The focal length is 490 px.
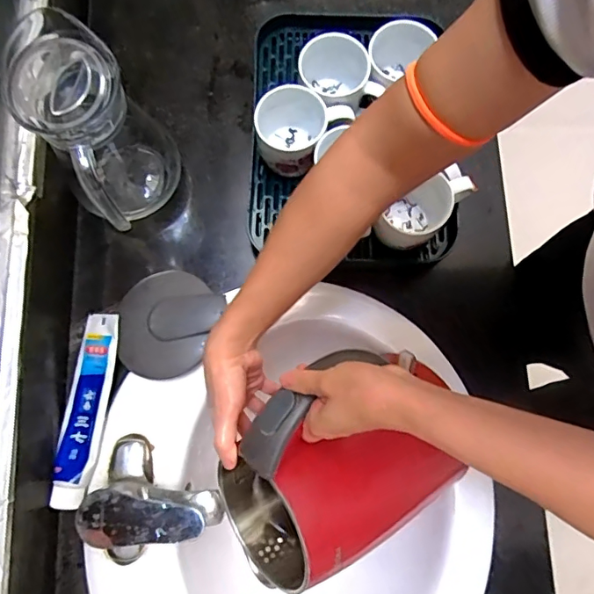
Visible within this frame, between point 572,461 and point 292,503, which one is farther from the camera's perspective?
point 292,503

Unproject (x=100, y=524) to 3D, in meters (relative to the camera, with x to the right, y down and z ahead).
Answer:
(-0.177, 0.204, 0.438)

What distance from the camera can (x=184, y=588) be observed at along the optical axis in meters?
0.568

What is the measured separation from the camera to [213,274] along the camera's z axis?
1.966ft

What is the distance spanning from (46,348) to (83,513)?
0.186m

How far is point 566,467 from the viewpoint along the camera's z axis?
0.303m

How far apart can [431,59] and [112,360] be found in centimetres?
43.4

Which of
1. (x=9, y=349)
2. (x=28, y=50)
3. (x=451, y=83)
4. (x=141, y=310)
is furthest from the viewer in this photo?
(x=141, y=310)

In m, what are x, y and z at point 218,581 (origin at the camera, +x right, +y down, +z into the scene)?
(-0.094, 0.340, 0.583)

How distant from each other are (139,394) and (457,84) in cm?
44.7

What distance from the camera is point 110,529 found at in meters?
0.435

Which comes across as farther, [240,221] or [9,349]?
[240,221]

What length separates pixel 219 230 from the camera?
24.06 inches

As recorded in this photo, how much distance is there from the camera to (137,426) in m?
0.545

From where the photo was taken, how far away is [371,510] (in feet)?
1.439

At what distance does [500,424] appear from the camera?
31.9cm

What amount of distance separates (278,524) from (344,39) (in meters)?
0.525

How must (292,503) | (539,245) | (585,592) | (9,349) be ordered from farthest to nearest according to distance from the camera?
(585,592), (539,245), (9,349), (292,503)

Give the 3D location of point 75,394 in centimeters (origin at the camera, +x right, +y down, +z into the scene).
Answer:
(-25.3, 11.2, 55.6)

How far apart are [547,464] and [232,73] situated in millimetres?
589

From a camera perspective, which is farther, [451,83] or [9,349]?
[9,349]

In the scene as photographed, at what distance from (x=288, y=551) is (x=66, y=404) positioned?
29.2cm

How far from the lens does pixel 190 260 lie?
0.601 meters
